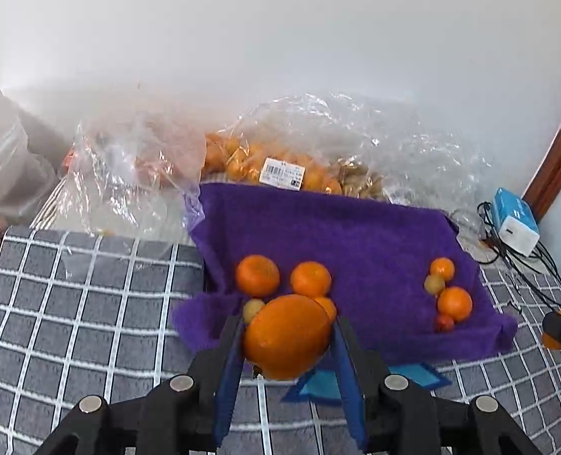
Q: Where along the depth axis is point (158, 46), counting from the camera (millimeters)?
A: Roughly 387mm.
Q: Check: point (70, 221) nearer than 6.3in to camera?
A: Nope.
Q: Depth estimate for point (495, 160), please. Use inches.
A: Roughly 21.1in.
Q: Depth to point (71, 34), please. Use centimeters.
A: Roughly 34.3cm.
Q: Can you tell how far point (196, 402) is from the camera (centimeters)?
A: Roughly 7.1cm.
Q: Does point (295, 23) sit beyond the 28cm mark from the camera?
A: Yep.
